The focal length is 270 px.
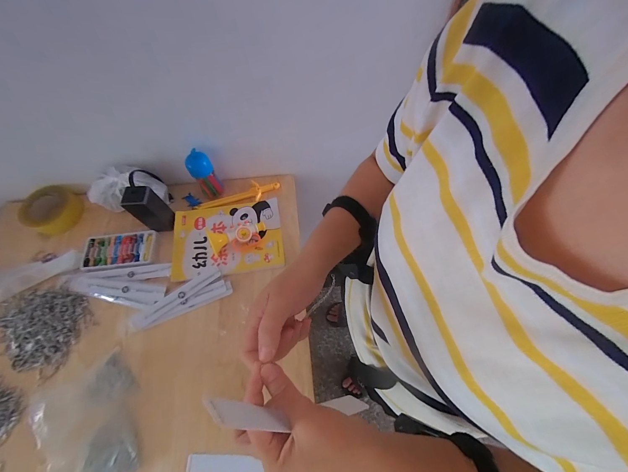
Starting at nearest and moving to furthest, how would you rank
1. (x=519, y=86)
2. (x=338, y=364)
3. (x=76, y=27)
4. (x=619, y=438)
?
(x=619, y=438) → (x=519, y=86) → (x=76, y=27) → (x=338, y=364)

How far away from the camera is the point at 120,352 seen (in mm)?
555

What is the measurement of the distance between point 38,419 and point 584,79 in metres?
0.79

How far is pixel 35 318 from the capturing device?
1.867 feet

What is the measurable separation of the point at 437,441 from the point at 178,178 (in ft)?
2.47

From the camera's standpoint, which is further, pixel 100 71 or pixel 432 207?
pixel 100 71

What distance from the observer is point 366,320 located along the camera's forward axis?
431 mm

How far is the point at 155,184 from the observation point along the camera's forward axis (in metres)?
0.66

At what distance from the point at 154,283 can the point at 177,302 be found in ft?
0.24

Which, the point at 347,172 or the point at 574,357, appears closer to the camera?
the point at 574,357

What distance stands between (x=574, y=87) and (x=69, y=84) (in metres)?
0.77

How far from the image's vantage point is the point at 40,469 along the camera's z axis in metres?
0.47

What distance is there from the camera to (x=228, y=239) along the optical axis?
625 millimetres

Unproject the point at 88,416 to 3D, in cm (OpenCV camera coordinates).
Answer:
(-40.2, 32.1, 48.2)

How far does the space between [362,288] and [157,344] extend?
43.8 centimetres

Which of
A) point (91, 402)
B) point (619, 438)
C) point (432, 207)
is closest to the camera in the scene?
point (619, 438)

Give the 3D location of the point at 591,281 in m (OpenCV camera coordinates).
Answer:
(0.147, 0.024, 0.143)

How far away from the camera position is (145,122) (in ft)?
2.12

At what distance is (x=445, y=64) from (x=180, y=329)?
0.62m

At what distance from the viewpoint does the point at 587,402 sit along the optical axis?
0.485 feet

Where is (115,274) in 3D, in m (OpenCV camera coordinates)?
(-0.458, 0.088, 0.623)

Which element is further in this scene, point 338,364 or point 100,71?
point 338,364

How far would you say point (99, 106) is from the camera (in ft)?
1.94
